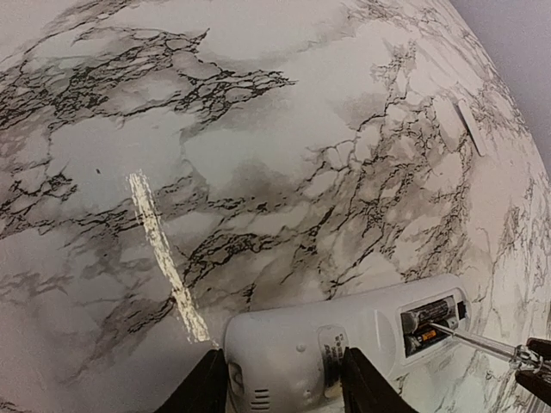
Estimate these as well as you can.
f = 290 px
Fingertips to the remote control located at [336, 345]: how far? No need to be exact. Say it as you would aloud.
two centimetres
